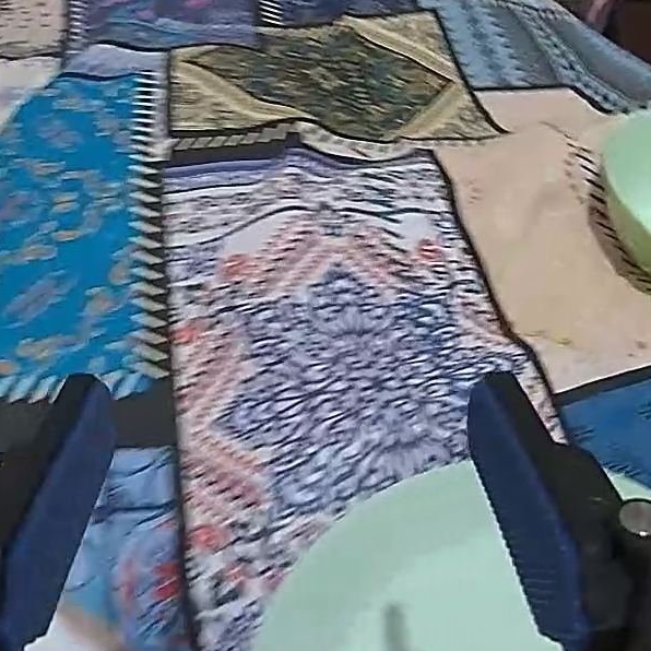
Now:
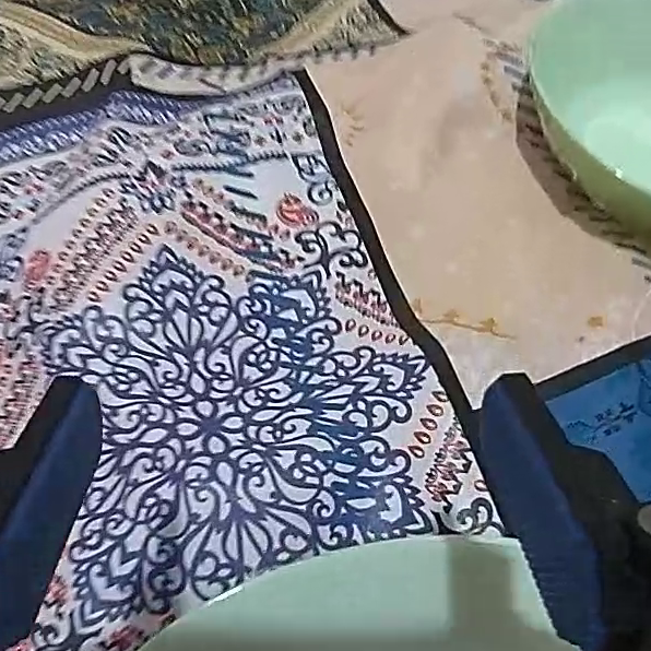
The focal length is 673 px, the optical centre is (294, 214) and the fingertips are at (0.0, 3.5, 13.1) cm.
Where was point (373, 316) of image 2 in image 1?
[485, 327]
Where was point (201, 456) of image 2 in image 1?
[371, 402]
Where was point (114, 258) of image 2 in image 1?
[300, 265]
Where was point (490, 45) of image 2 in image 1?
[571, 147]
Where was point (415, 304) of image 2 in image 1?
[515, 322]
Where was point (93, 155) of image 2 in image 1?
[277, 191]
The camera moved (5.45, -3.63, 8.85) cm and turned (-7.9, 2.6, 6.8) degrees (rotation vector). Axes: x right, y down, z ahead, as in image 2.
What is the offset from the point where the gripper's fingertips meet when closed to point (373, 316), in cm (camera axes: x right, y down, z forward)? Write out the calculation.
In image 1: (485, 327)
Lens distortion: small
Without the rotation = (485, 327) rotated by (7.9, -2.6, -6.8) degrees = (457, 212)
Parallax in y = 212 - 316 = -104 px
Pixels from centre = 212 - 214 = -2 px
Depth = (focal length · move down - pixels from centre · move ahead) / parallax = (673 · (-3.63) - (-2) · 8.85) / (-104) = (-2442.99 - (-17.7)) / (-104) = -2425.29 / (-104) = 23.3 cm
Right of the camera = (x - centre x) · depth / focal length = (373 - 294) · 23.3 / 673 = 2.7 cm
Down from the camera = (y - centre y) · depth / focal length = (316 - 214) · 23.3 / 673 = 3.5 cm
Offset = (right, down, depth) - fingertips = (2.7, 3.5, 23.3) - (0.0, 3.5, 13.1) = (2.7, 0.0, 10.2) cm
Between the fingers? no
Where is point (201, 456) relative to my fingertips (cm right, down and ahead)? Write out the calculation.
In image 1: (371, 402)
Lens distortion: large, but it mostly cancels out here
Without the rotation = (371, 402) rotated by (7.9, -2.6, -6.8) degrees = (354, 296)
Parallax in y = 296 - 456 = -160 px
Pixels from centre = 296 - 214 = 82 px
Depth = (focal length · move down - pixels from centre · move ahead) / parallax = (673 · (-3.63) - 82 · 8.85) / (-160) = (-2442.99 - 725.7) / (-160) = -3168.69 / (-160) = 19.8 cm
Right of the camera ≈ -2.9 cm
Down from the camera ≈ 7.5 cm
Offset = (right, down, depth) - fingertips = (-2.9, 7.5, 19.8) - (0.0, 3.5, 13.1) = (-2.9, 4.0, 6.7) cm
Between the fingers? no
